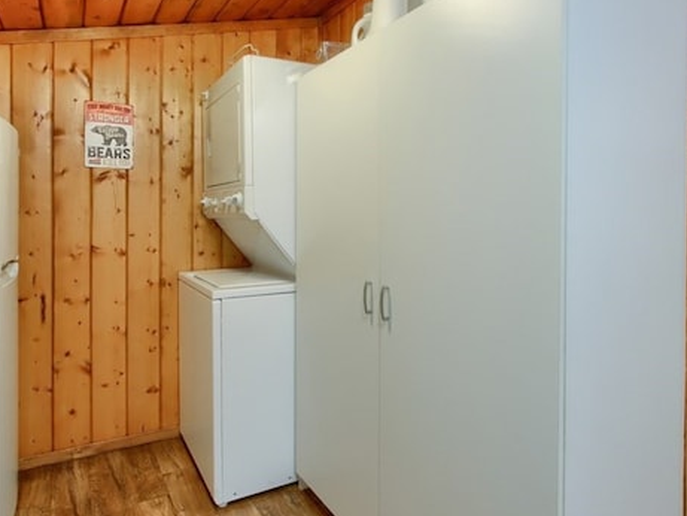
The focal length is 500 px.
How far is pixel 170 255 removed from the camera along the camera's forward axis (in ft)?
8.67

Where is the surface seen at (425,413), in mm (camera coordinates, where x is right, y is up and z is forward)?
(233, -447, 1467)

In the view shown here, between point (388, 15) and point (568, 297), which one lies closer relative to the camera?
point (568, 297)

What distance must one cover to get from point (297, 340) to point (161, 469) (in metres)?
0.99

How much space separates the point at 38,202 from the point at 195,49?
1.13 meters

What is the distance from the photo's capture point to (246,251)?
262cm

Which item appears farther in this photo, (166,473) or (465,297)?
(166,473)

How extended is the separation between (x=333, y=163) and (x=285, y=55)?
127 cm

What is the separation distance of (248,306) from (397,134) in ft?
3.34

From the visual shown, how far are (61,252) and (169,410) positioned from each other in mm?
1019

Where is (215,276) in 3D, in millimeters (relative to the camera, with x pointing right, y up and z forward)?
(-641, -91, 2442)

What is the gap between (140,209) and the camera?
8.37 ft

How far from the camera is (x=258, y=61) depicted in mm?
2064

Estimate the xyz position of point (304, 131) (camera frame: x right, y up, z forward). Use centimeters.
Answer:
(-17, 53, 206)

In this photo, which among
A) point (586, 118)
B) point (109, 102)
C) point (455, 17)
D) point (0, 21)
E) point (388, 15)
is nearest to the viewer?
point (586, 118)

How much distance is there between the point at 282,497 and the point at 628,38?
2108 mm

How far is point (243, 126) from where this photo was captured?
2.09 m

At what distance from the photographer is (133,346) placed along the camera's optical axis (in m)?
2.59

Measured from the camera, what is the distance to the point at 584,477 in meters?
1.12

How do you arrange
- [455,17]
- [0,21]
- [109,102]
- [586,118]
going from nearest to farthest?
1. [586,118]
2. [455,17]
3. [0,21]
4. [109,102]

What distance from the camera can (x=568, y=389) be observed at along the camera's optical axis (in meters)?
1.09

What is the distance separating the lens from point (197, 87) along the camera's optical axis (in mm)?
2632

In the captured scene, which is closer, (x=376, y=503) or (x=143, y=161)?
(x=376, y=503)
